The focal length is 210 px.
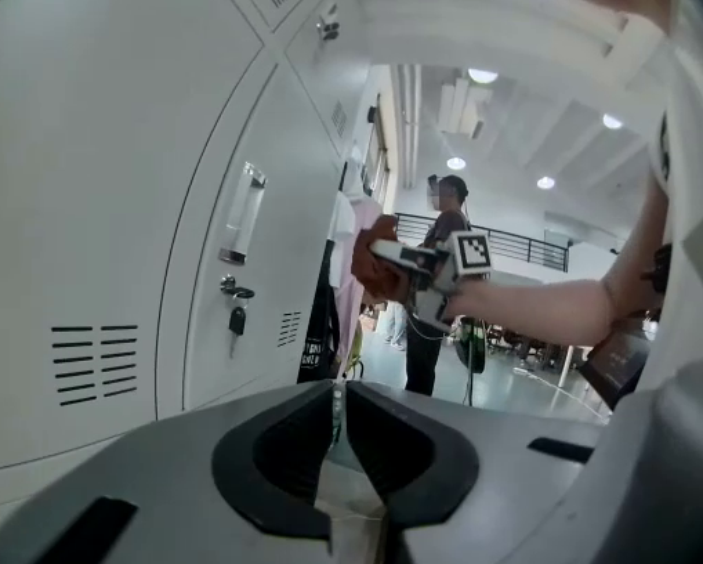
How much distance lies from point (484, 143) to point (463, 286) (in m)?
4.79

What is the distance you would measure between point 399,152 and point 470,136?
1.49 m

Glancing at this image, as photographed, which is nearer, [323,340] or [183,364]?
[183,364]

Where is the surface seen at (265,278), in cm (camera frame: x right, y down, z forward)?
(-11.5, -0.5, 26.6)

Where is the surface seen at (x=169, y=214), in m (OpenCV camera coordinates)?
(-0.142, -0.054, 0.125)

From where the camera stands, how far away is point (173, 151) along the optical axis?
0.370 feet

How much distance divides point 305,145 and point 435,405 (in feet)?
1.17

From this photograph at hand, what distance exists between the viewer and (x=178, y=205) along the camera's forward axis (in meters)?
0.13

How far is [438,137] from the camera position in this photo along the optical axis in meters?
3.62

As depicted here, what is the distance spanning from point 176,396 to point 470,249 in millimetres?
408

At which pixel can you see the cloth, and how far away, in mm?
(376, 266), 320 mm

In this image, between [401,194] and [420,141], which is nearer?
[420,141]

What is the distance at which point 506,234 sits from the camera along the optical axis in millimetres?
4423

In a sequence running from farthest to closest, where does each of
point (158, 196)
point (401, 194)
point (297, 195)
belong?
point (401, 194) > point (297, 195) > point (158, 196)

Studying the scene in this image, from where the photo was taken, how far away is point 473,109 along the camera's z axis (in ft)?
9.54

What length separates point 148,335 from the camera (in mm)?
121

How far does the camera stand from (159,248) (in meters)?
0.12

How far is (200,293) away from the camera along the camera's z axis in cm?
17.0
